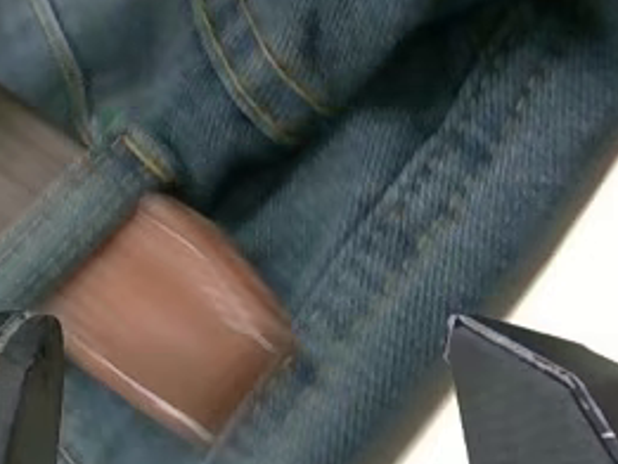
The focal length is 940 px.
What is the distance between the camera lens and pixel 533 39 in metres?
0.15

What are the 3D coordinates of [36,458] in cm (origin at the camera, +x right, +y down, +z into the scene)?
(-2.3, 1.9, 7.7)

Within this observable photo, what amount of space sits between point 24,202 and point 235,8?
1.91 inches

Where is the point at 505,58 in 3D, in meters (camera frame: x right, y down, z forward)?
(0.029, -0.026, 0.148)

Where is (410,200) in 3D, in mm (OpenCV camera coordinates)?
(15, -5, 147)

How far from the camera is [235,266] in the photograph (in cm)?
14.9

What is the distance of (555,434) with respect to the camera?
77 millimetres

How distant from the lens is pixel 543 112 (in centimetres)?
14.5

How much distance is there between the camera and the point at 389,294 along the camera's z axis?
0.14m

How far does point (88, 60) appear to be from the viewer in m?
0.17

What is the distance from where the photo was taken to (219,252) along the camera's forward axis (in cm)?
15.0

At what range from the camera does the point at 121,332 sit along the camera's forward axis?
14.7 cm

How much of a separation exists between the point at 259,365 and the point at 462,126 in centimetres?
4.8

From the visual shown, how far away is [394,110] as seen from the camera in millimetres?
154

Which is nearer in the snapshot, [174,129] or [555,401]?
[555,401]

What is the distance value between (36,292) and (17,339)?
0.07 m

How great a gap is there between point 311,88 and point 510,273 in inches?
1.70

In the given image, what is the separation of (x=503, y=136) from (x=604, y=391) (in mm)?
76

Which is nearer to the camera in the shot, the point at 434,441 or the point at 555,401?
the point at 555,401

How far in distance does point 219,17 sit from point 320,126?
26 mm
